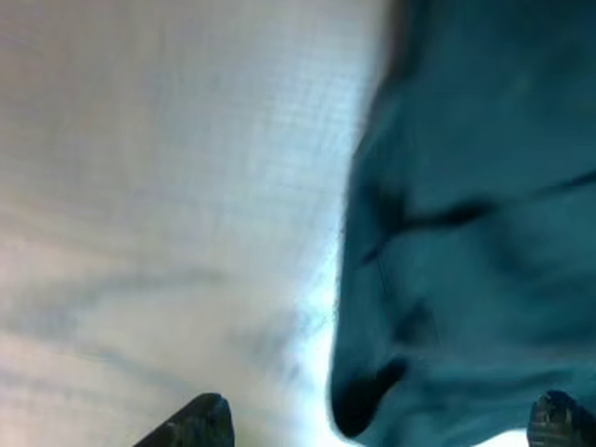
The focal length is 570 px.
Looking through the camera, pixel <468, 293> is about 0.188 m away.
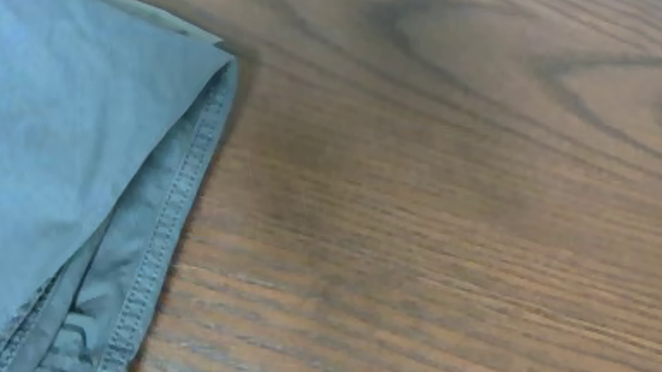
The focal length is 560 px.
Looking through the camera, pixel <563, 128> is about 0.353 m away.
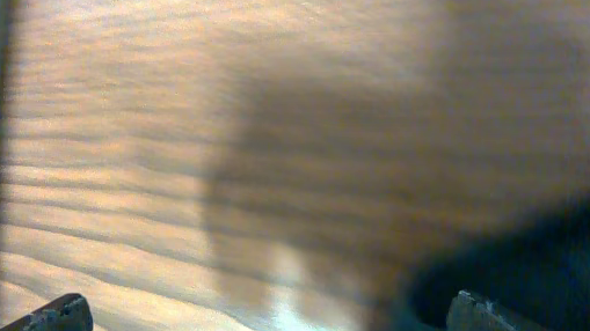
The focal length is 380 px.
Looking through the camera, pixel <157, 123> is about 0.149 m away.
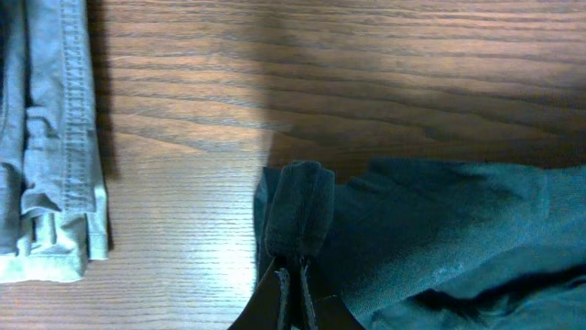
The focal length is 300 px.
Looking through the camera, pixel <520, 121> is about 0.224 m away.
